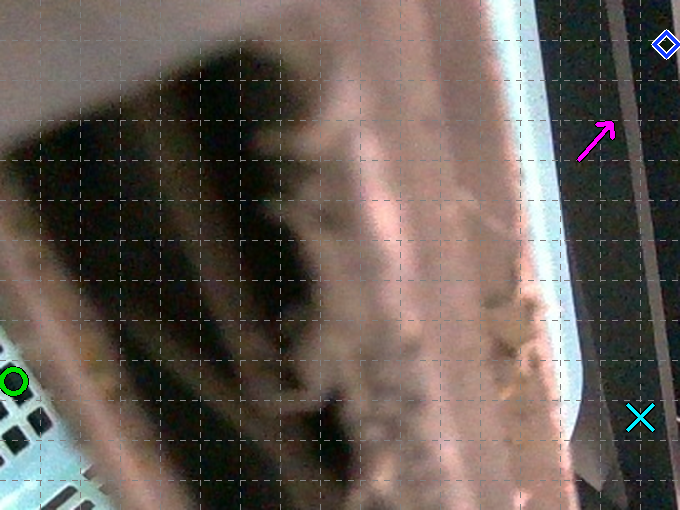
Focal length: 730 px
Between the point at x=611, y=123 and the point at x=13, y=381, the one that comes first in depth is the point at x=13, y=381.
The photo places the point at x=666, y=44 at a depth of 673 millimeters.
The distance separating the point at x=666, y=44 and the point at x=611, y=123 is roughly 108 millimeters.
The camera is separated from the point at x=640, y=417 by 845 millimeters.
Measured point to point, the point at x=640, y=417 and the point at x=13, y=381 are 735 millimeters apart.
